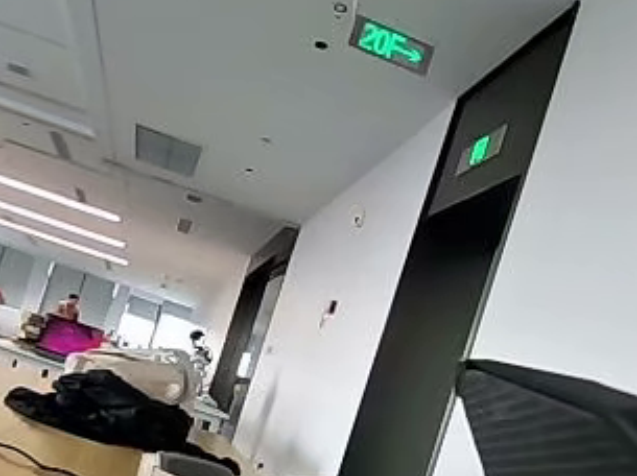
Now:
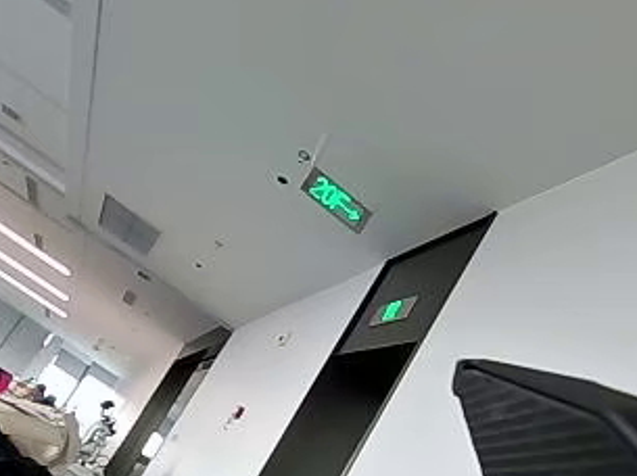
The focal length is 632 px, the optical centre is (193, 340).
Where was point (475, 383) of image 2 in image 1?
on the gripper
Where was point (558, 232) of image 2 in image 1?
out of view
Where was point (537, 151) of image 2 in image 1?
out of view
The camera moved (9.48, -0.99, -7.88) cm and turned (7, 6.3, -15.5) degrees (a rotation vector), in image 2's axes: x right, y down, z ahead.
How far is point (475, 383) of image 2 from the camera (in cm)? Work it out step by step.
Same point in image 1: it moves with the camera, so can't triangulate
Depth ≈ 9.1 cm
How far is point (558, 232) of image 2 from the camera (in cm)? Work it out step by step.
Same point in image 1: out of view, so can't triangulate
Depth ≈ 200.9 cm
